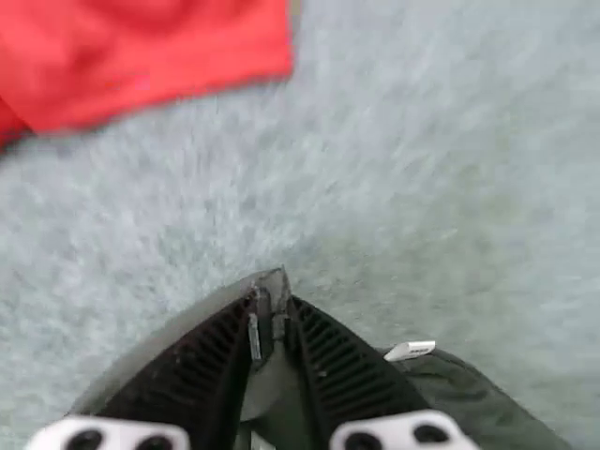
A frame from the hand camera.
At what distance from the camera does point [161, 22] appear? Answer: around 15.6 centimetres
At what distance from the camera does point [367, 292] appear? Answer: around 20.6 centimetres
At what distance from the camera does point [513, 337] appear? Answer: around 22.8 centimetres
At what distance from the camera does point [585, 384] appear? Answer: around 24.3 centimetres
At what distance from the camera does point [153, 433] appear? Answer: around 7.1 centimetres
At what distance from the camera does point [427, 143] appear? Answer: around 20.3 centimetres
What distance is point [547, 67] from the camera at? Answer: around 21.2 centimetres
